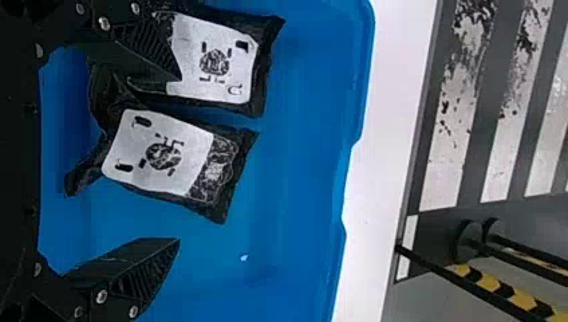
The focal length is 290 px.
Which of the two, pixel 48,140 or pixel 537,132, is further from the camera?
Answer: Pixel 537,132.
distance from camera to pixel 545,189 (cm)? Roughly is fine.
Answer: 271 cm.
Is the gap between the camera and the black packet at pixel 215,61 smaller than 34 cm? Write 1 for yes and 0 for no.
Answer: 1
